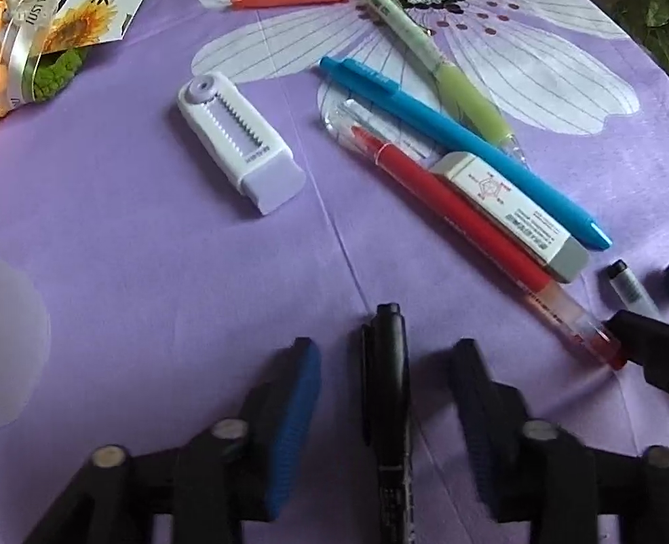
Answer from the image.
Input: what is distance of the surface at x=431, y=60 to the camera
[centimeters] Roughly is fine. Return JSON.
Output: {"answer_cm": 16}
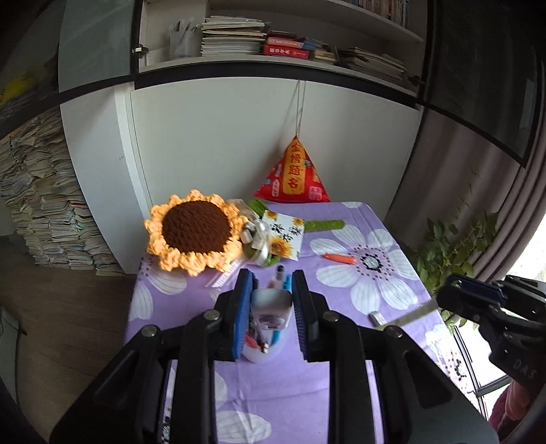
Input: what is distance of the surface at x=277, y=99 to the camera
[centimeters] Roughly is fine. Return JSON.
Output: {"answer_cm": 54}
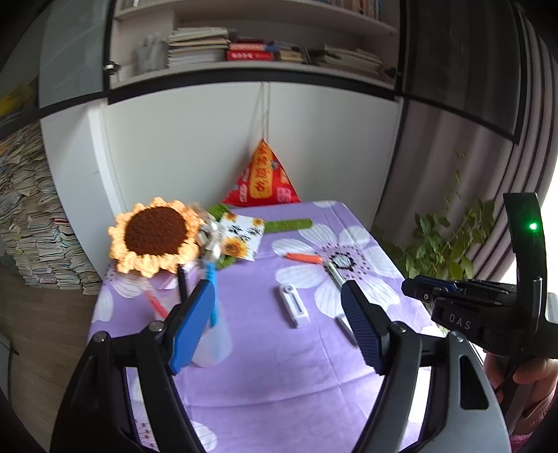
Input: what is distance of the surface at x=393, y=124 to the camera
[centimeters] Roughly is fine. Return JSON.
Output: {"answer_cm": 71}
